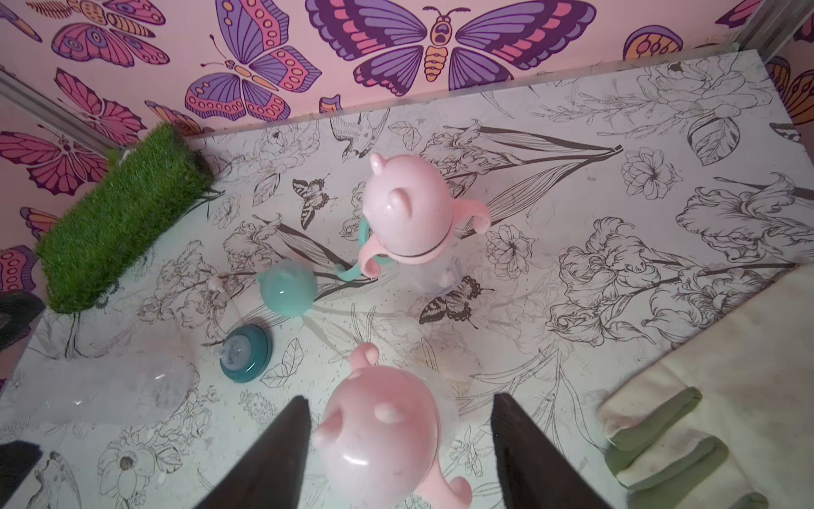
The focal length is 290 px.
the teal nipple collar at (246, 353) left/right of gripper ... left
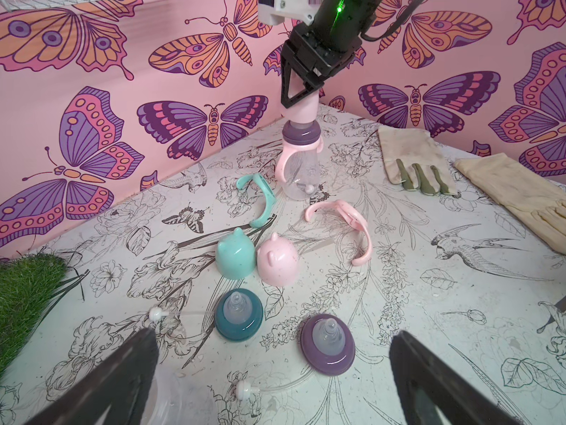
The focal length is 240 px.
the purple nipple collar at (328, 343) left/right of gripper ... right
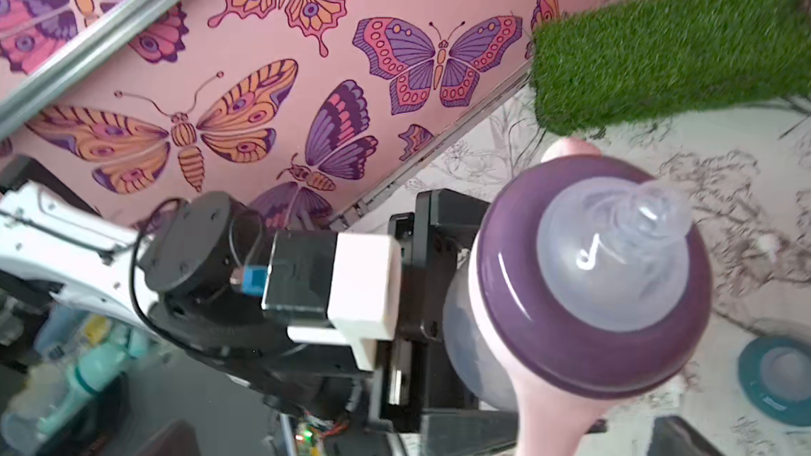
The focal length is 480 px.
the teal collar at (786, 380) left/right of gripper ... right
